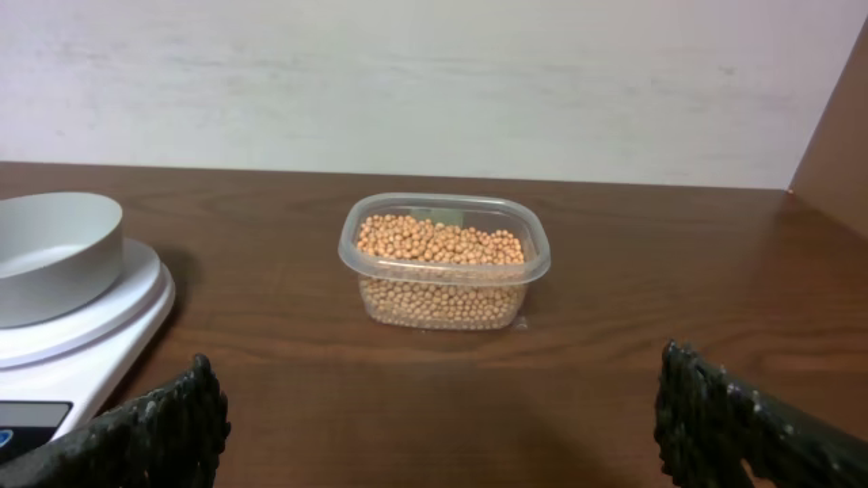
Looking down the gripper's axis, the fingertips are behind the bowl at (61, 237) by 24.1 cm.
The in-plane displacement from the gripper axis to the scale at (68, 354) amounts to 23.5 cm left and 11.2 cm down.
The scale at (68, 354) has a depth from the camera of 28.1 cm.
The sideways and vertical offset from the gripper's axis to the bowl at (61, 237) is 29.4 cm left and 6.9 cm down.
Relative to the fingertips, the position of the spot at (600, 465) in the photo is lower.
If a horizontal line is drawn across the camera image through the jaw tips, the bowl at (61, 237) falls above it.
